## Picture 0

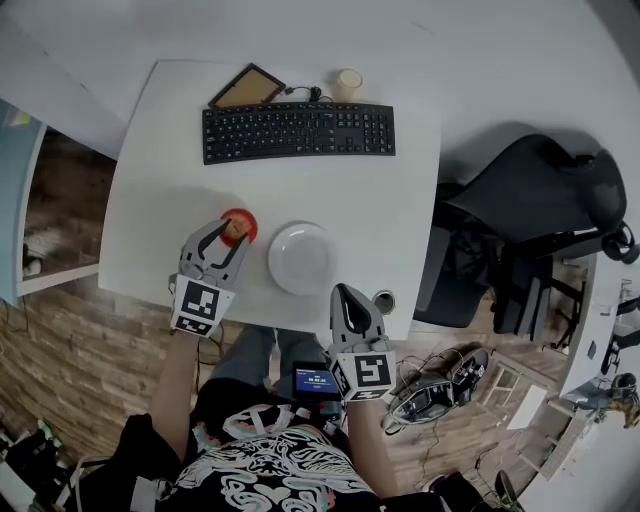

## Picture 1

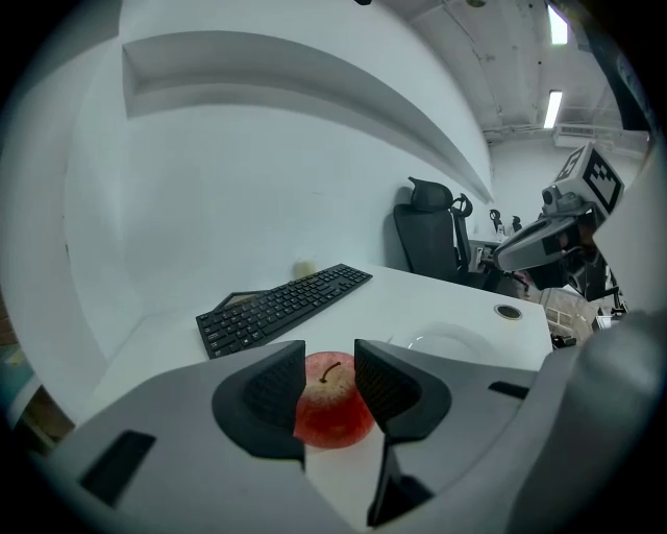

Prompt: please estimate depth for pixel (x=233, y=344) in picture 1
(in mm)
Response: 201 millimetres

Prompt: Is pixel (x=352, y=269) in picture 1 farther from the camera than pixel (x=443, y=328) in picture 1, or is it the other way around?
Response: pixel (x=352, y=269) in picture 1

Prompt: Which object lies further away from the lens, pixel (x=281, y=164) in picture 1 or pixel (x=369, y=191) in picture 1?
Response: pixel (x=369, y=191) in picture 1

